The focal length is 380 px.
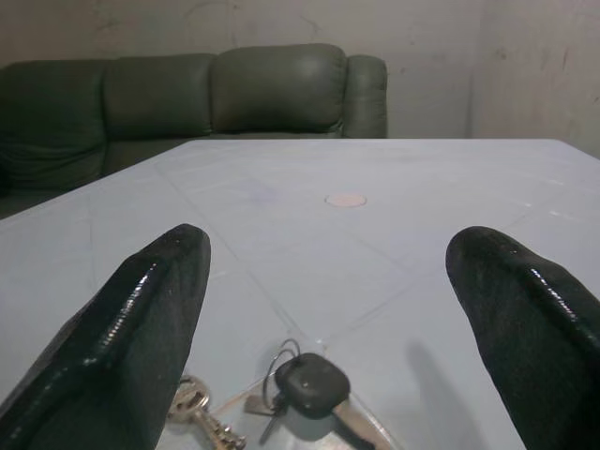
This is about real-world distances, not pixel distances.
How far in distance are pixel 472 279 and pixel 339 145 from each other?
0.67 metres

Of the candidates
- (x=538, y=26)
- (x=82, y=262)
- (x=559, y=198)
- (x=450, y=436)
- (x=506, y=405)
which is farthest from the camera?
(x=538, y=26)

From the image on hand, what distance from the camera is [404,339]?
0.22 metres

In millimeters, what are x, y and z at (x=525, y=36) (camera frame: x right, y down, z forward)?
(597, -488, 1026)

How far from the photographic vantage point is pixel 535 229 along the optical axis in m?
0.36

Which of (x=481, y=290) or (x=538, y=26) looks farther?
(x=538, y=26)

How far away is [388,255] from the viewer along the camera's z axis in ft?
1.04

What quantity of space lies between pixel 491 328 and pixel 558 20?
1078 millimetres

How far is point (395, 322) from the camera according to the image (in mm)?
236

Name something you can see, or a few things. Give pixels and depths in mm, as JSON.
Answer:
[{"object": "keys", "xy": [305, 386], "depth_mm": 183}]

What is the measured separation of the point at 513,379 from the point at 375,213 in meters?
0.34

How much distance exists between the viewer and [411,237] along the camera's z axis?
34.6cm

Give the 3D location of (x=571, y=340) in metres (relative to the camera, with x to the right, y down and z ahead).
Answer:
(0.043, 0.019, 0.061)

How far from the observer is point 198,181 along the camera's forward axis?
1.771 ft

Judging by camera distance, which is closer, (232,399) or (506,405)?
(506,405)

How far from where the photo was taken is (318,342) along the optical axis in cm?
22.1

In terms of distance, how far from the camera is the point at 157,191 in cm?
49.9

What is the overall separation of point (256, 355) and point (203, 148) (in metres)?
0.60
